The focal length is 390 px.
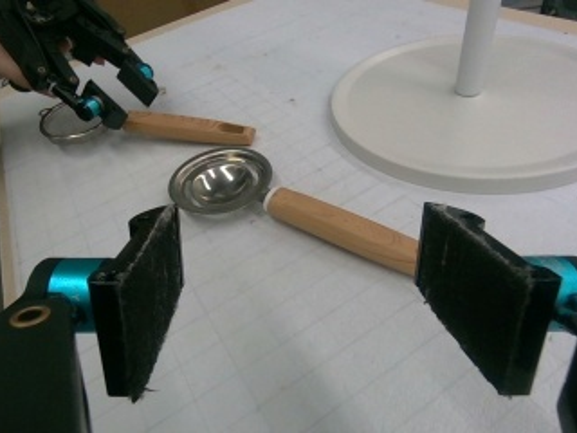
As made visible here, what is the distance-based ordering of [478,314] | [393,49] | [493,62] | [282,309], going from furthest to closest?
[393,49] > [493,62] > [282,309] > [478,314]

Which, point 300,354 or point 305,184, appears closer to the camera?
point 300,354

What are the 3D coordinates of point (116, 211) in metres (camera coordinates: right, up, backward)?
(-0.128, 0.003, -0.282)

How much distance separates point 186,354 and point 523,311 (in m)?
0.165

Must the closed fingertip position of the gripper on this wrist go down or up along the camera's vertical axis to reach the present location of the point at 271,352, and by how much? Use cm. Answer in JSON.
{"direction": "down", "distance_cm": 6.0}

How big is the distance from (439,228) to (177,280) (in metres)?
0.069

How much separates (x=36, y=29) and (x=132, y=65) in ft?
0.248

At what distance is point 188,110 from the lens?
0.377 meters

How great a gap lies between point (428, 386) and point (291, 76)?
12.41 inches

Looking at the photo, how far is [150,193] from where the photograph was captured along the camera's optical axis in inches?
11.48

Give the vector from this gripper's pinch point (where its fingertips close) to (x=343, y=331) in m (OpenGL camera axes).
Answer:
(0.026, -0.050, -0.083)

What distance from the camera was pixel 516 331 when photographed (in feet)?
0.238

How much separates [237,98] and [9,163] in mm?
227

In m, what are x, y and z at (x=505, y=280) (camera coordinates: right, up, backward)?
(0.040, -0.012, -0.075)

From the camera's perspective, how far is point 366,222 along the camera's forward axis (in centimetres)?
22.0

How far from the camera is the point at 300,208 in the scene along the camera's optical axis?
0.233 meters

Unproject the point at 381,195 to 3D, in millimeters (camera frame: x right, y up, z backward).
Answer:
(59, 13, -259)

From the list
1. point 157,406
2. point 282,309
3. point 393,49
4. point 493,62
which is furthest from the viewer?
point 393,49

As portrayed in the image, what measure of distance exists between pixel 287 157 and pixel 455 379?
0.609 feet

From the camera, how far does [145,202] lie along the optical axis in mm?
286

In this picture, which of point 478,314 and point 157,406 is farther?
point 157,406

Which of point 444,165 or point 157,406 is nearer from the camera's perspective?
point 157,406

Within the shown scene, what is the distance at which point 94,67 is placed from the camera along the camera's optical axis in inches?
19.61

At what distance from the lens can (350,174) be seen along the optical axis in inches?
10.97

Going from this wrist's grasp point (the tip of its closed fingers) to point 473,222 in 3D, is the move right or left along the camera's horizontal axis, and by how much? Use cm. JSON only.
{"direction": "right", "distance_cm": 4.1}

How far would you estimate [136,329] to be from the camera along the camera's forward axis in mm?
72

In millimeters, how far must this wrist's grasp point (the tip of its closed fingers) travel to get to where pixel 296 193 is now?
130
